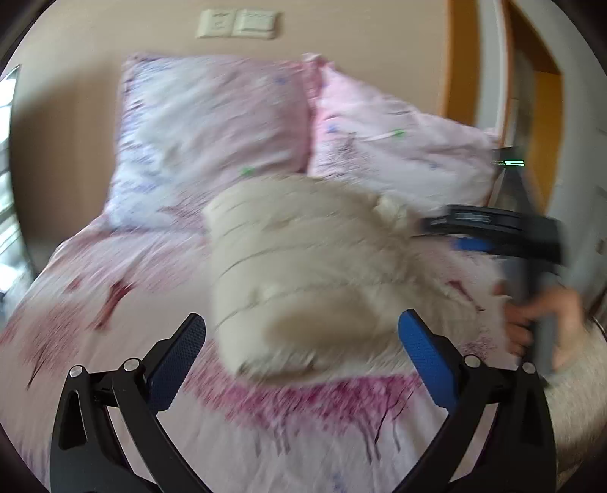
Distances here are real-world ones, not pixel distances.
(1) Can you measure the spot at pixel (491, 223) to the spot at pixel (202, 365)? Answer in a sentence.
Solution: The distance separating the spot at pixel (491, 223) and the spot at pixel (202, 365) is roughly 0.30 m.
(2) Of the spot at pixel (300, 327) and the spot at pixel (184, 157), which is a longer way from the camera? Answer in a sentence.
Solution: Between the spot at pixel (300, 327) and the spot at pixel (184, 157), the object deeper in the scene is the spot at pixel (184, 157).
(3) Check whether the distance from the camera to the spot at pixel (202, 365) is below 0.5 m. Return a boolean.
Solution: True
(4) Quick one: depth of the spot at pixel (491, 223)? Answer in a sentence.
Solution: The spot at pixel (491, 223) has a depth from the camera of 0.15 m.
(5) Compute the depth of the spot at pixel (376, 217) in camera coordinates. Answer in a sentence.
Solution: The distance from the camera to the spot at pixel (376, 217) is 0.32 m.
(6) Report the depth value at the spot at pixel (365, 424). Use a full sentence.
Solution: The distance between the camera and the spot at pixel (365, 424) comes out to 0.17 m.
